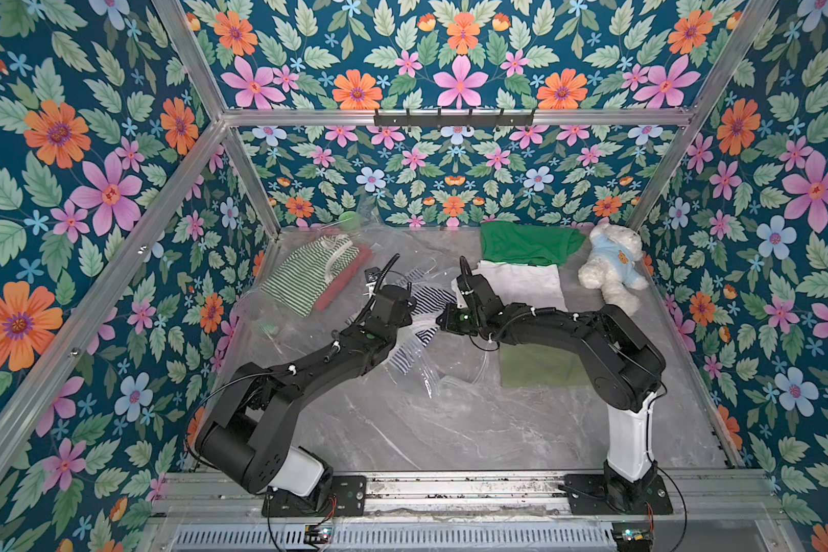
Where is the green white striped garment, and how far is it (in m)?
(298, 282), 1.039 m
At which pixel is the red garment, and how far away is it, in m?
(348, 270), 1.062 m
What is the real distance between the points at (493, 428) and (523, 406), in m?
0.090
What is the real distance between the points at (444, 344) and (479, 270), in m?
0.258
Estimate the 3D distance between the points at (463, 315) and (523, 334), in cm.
19.9
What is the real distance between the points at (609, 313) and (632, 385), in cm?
10.4
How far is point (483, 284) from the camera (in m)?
0.774
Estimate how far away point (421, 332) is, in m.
0.944
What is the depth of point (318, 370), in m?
0.529
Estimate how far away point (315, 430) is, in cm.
83.6
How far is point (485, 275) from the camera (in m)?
1.079
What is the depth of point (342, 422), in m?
0.848
